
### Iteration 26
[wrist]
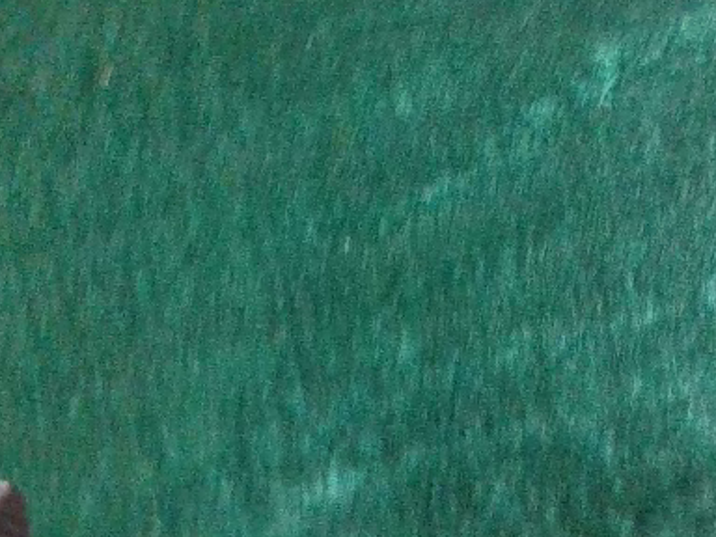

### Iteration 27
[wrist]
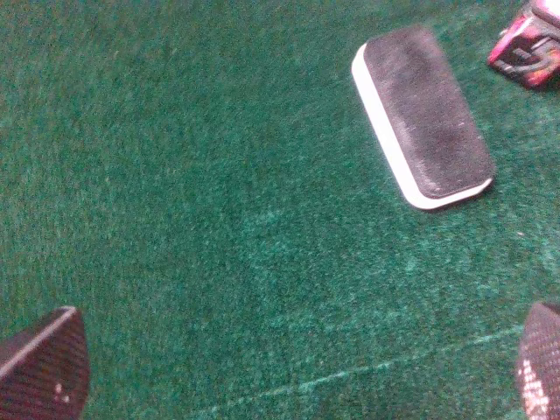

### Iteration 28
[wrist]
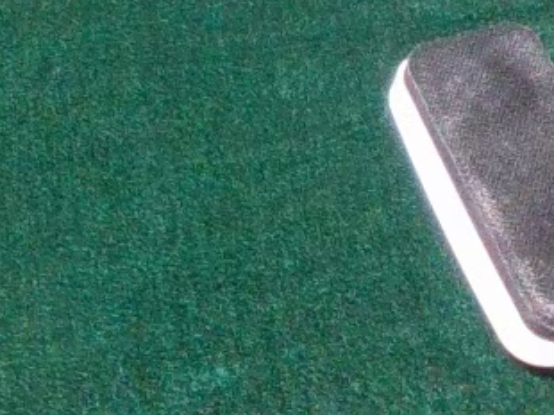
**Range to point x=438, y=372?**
38.7 centimeters

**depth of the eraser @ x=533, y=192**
38.7 centimeters

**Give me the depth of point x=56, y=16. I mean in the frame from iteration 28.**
45.5 centimeters

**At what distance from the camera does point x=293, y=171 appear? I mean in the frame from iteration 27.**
38.6 centimeters

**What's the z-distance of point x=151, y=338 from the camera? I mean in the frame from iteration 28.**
38.7 centimeters

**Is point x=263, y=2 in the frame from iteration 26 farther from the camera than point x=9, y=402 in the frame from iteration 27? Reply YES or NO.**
YES

